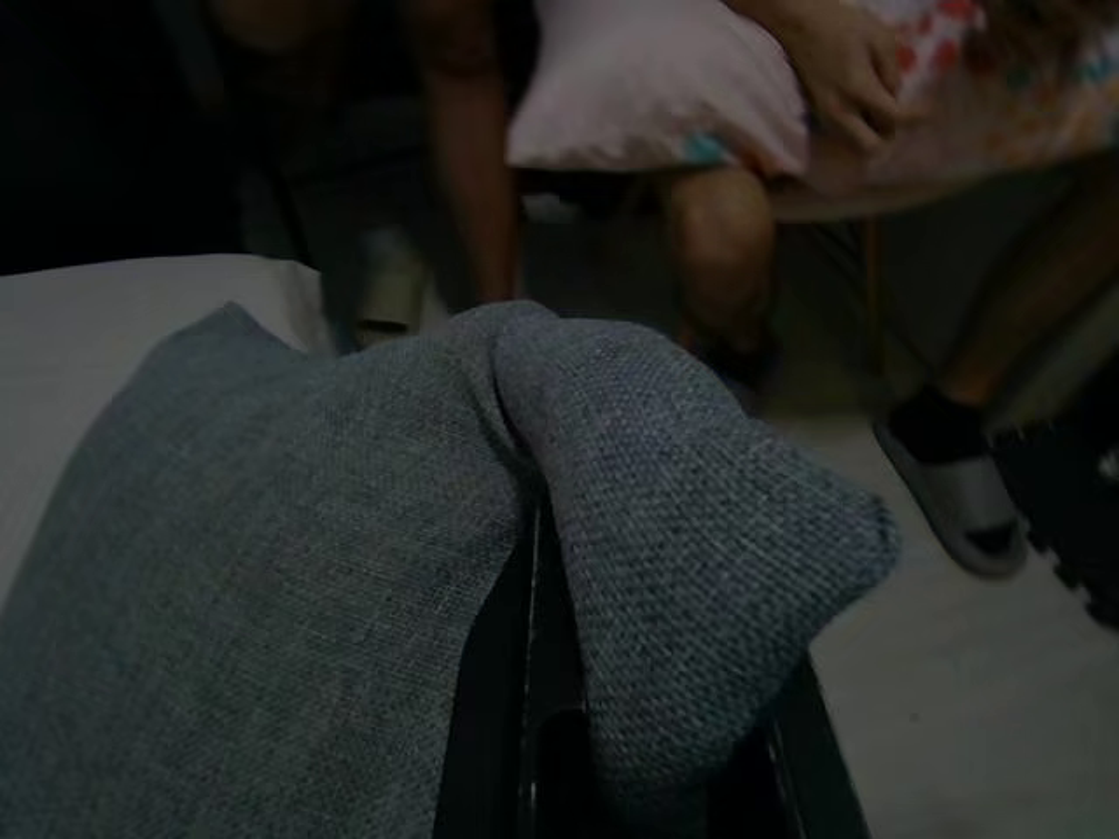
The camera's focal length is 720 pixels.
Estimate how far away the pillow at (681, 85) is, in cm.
64.2
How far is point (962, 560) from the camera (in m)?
0.917
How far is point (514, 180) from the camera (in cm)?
95.1
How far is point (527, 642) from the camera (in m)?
0.070
